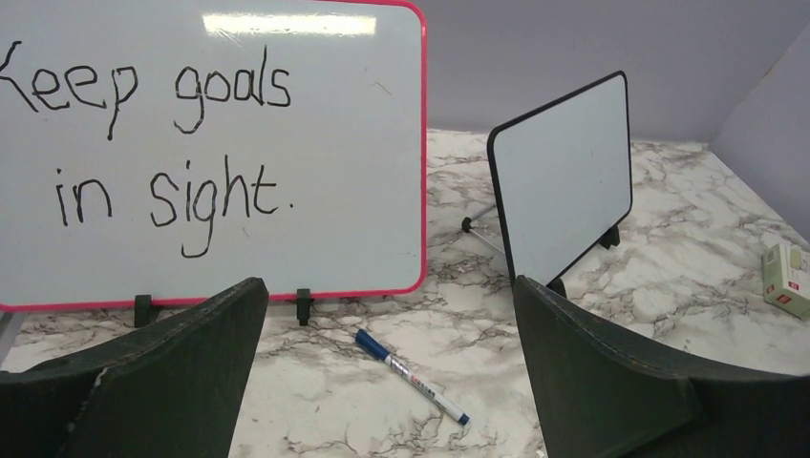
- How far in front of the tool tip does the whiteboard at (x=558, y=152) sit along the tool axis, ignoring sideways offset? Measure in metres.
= 0.295
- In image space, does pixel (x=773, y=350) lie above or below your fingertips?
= Below
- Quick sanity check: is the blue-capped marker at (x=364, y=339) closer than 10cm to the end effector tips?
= Nope
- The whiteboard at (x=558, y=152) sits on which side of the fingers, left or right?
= right
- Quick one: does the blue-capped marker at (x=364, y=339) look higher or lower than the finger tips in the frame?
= Lower
